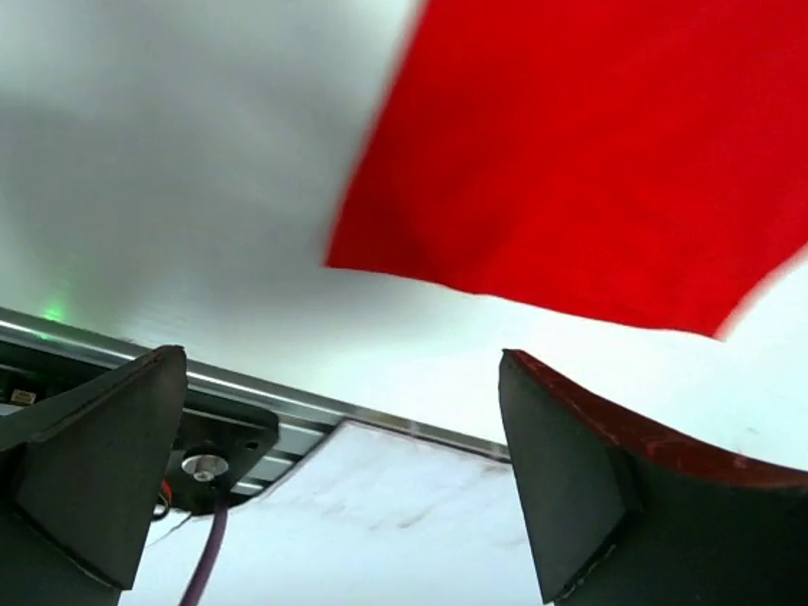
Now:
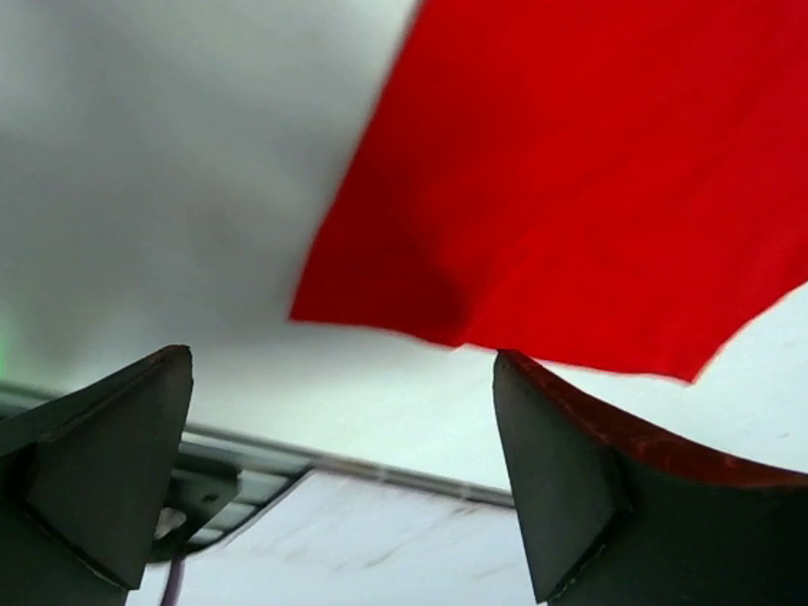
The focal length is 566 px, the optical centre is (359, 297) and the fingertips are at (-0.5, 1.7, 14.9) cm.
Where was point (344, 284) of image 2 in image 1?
[376, 232]
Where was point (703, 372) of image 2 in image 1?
[726, 329]
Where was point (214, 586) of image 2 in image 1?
[256, 542]
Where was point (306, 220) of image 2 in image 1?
[335, 180]
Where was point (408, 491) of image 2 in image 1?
[439, 449]
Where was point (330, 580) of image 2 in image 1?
[367, 541]
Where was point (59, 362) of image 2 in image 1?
[121, 312]
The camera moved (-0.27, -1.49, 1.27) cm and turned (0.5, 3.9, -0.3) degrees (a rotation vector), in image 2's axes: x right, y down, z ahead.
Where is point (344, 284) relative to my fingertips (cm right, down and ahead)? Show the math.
Match in image 1: (376, 232)
Lens distortion: small
Without the rotation = (376, 232) rotated by (-0.5, -3.9, 0.3) degrees = (338, 237)
Parallax in y = 237 - 284 = -47 px
Pixels from centre = 237 - 297 = -60 px
Depth = (focal length * move down - pixels from centre * move ahead) / parallax = (566 * (-1.49) - (-60) * 1.27) / (-47) = (-843.34 - (-76.2)) / (-47) = -767.14 / (-47) = 16.3 cm
Right of the camera = (x - centre x) * depth / focal length = (344 - 359) * 16.3 / 566 = -0.4 cm
Down from the camera = (y - centre y) * depth / focal length = (284 - 297) * 16.3 / 566 = -0.4 cm
From the fingertips = (right, down, depth) - fingertips = (-0.4, -0.4, 16.3) - (-0.5, 1.7, 14.9) = (0.1, -2.1, 1.4) cm
Between the fingers? no
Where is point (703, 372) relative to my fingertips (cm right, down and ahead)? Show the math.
Match in image 1: (726, 329)
Lens distortion: small
Without the rotation = (726, 329) rotated by (-0.5, -3.9, 0.3) degrees = (674, 334)
Parallax in y = 334 - 372 = -38 px
Pixels from centre = 334 - 297 = 37 px
Depth = (focal length * move down - pixels from centre * move ahead) / parallax = (566 * (-1.49) - 37 * 1.27) / (-38) = (-843.34 - 46.99) / (-38) = -890.33 / (-38) = 23.4 cm
Right of the camera: about 14.4 cm
Down from the camera: about 3.2 cm
From the fingertips = (right, down, depth) - fingertips = (14.4, 3.2, 23.4) - (-0.5, 1.7, 14.9) = (14.9, 1.5, 8.5) cm
Between the fingers? no
